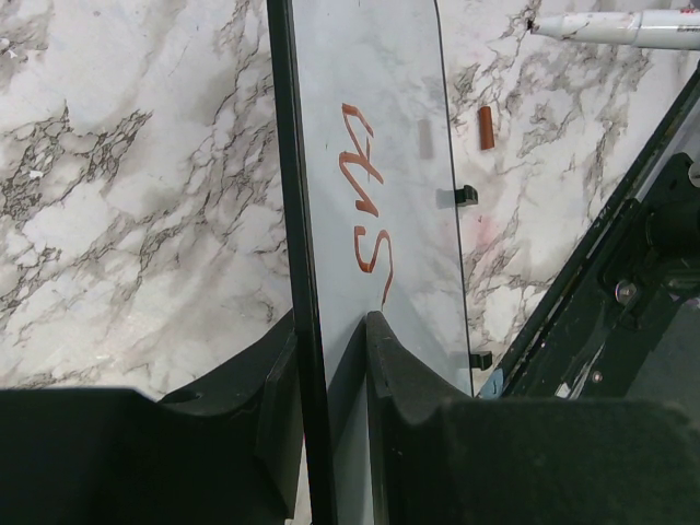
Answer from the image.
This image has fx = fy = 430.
Let me know the depth of the point at (86, 108).
A. 31cm
B. 58cm
-> A
distance from camera to the point at (564, 243)?
A. 45cm
B. 74cm
C. 201cm
D. 122cm
-> A
Quick sanity check: the point at (528, 158) more than 20cm out from the camera?
A. No
B. Yes
-> B
What's the range from the camera to the point at (608, 230)?
A. 47cm
B. 102cm
-> A
Which has the larger distance to the camera, the point at (243, 289) or the point at (537, 395)?
A. the point at (537, 395)
B. the point at (243, 289)
-> A
